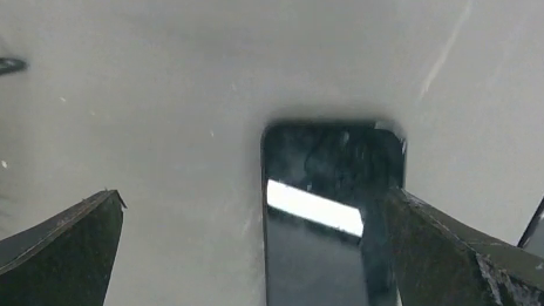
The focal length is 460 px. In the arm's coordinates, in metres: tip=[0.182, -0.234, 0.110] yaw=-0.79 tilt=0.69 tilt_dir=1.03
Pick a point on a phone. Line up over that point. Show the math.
Phone: at (328, 171)
Spot straight below the gripper: (288, 145)
Gap right in the picture ~ 0.021 m
Gap up in the picture ~ -0.014 m
Picture right, in the arm's axes = (cos(yaw), sin(yaw)) = (cos(-0.79), sin(-0.79)) = (0.704, -0.710)
Picture up, in the arm's axes = (-sin(yaw), cos(yaw)) = (0.710, 0.704)
Move = gap right * picture right + gap up * picture up = 0.021 * (0.704, -0.710) + (-0.014) * (0.710, 0.704) = (0.005, -0.025) m
New position = tip + move = (0.182, -0.234) + (0.005, -0.025) = (0.187, -0.259) m
Length of the move = sqrt(0.005**2 + (-0.025)**2) = 0.025 m
Lined up before the move (within 0.02 m)? 0.025 >= 0.02, so no
